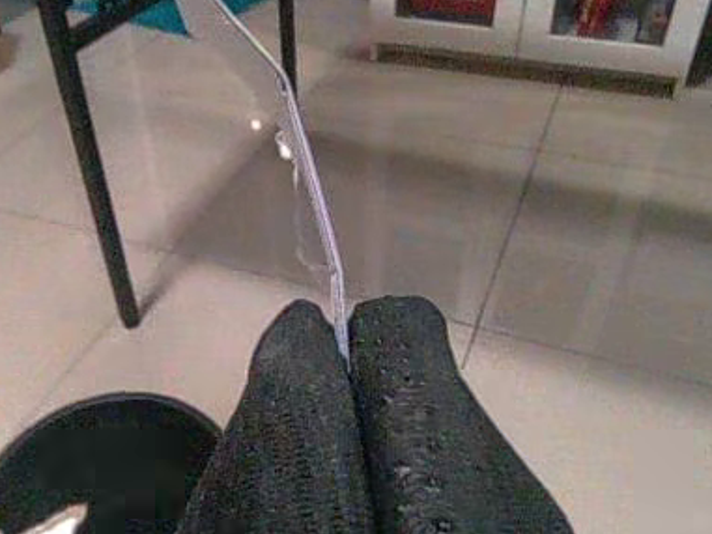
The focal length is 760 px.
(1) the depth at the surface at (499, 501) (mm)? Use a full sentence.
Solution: The depth at the surface at (499, 501) is 62 mm.
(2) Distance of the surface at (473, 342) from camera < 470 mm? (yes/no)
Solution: no
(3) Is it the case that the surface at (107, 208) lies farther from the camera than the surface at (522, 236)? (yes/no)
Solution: no
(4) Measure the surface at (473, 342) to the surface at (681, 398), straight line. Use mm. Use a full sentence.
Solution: The vector from the surface at (473, 342) to the surface at (681, 398) has a length of 275 mm.
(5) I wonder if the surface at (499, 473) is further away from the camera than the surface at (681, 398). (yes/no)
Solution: no
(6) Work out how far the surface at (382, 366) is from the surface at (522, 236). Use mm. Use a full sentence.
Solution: distance from the surface at (382, 366) to the surface at (522, 236) is roughly 1238 mm
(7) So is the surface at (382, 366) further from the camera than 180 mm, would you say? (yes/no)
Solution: no
